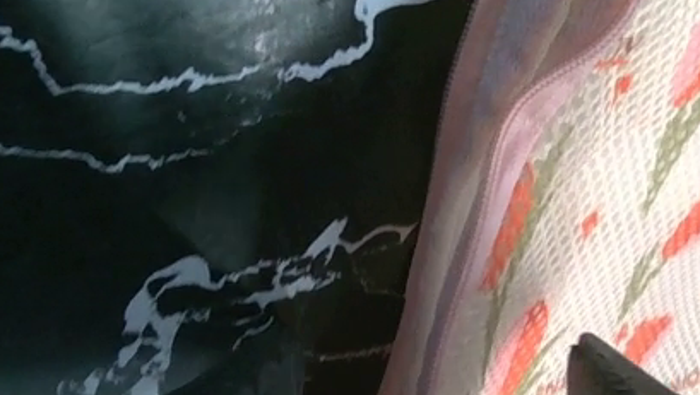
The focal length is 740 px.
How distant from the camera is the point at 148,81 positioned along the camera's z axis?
4.41 inches

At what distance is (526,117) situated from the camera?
11.3cm

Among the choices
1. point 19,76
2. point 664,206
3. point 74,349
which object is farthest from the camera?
point 664,206

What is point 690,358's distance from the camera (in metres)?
0.21

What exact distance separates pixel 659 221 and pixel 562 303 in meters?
0.03

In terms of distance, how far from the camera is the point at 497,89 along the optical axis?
114 millimetres

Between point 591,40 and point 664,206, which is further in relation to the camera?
point 664,206

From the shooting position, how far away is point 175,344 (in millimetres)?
138

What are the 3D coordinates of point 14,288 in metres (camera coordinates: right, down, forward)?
(-0.050, 0.014, 0.116)

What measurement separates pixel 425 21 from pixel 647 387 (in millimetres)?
72

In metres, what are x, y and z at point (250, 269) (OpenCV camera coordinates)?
(-0.018, 0.013, 0.138)

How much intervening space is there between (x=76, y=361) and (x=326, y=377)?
55 millimetres

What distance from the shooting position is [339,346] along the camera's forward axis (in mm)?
162

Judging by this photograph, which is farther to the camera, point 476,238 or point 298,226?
point 298,226

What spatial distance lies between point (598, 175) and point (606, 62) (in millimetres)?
25

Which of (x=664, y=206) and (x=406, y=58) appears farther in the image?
(x=664, y=206)

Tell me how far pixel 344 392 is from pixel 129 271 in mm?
65

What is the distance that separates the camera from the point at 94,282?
0.12 meters

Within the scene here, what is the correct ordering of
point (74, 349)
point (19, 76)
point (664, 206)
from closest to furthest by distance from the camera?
point (19, 76) → point (74, 349) → point (664, 206)

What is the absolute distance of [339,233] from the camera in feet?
0.48

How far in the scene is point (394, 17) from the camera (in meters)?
0.13

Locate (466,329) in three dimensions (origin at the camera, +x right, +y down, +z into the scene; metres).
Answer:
(0.020, 0.023, 0.125)

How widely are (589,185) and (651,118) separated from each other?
0.02 m
